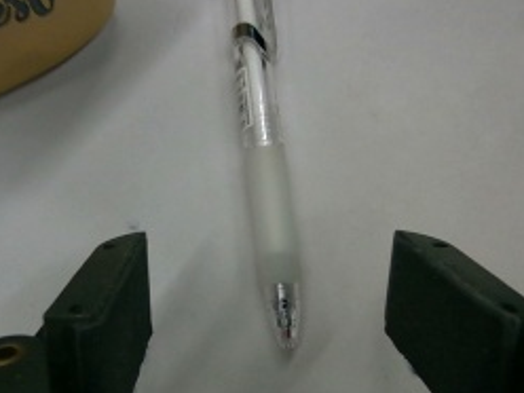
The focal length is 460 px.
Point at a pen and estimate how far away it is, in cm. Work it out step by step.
Pixel: (267, 186)
Endpoints: (243, 165), (283, 161)
Size in pixels = sqrt((283 - 243)^2 + (165 - 161)^2) = 40 px
Actual size ≈ 1.2 cm
Depth = focal length * actual size / size in pixels = 460 * 1.2 / 40 = 13.8 cm
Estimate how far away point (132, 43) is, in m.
0.15
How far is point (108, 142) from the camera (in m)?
0.14
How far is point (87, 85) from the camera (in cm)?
14.5
